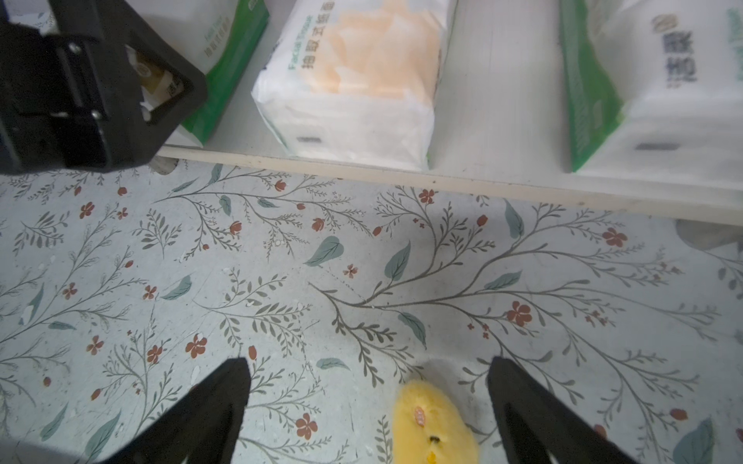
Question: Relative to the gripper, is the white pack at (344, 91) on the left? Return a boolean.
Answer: True

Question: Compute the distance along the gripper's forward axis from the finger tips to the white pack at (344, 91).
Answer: 6.4 cm

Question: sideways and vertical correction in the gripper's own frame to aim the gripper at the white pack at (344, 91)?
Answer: Left: 1.1 cm and up: 8.7 cm

